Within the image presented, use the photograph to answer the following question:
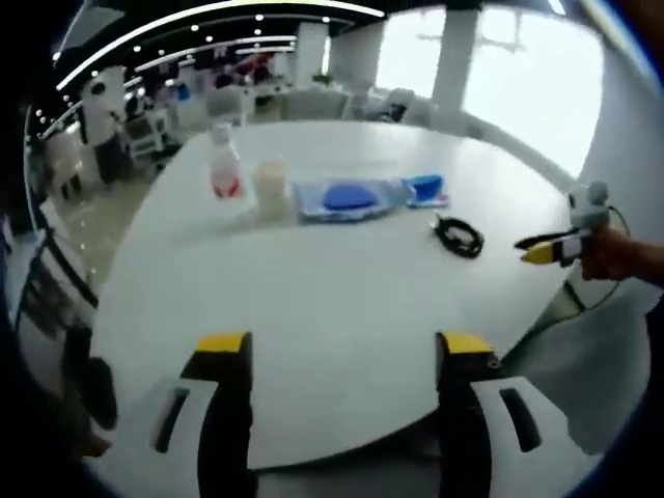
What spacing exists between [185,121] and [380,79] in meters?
4.015

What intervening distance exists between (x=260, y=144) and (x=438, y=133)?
1114 mm

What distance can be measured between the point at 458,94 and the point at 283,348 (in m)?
3.223

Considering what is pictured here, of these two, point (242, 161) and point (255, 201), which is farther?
point (242, 161)

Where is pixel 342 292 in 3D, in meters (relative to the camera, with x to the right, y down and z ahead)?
(0.003, 0.064, 0.285)

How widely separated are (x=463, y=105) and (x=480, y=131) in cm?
46.2

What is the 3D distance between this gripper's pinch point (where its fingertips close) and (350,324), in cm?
13.6

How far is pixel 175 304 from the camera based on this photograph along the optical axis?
0.229 m

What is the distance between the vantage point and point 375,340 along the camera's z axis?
0.238 m

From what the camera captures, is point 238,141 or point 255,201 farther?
point 238,141

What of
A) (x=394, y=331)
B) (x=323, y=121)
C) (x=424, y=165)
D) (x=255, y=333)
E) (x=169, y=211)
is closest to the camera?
(x=255, y=333)

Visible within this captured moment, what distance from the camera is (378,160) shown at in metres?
0.648

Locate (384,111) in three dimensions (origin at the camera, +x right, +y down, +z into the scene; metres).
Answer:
(0.587, -1.764, 2.533)

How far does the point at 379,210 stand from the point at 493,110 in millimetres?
2629

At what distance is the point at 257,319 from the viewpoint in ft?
0.789

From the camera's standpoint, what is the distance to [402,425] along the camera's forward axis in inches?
6.41

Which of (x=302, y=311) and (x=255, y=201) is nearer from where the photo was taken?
(x=302, y=311)

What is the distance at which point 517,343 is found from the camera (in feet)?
0.755

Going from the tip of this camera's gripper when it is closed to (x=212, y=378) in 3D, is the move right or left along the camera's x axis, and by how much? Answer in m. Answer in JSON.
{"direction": "left", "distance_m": 0.048}

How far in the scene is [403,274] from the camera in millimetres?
319

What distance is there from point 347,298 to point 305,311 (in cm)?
5.7

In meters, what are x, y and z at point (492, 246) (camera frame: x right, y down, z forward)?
(0.328, 0.006, 0.395)

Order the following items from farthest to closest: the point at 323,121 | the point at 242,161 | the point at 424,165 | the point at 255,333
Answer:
the point at 323,121
the point at 424,165
the point at 242,161
the point at 255,333

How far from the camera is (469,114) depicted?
6.785 ft

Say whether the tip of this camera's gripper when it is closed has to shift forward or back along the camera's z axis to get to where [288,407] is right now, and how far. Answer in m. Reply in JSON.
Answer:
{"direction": "forward", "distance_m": 0.047}

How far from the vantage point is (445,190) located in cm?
55.4

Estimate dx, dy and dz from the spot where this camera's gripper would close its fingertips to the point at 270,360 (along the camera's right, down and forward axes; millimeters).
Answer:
(-73, 76, 82)
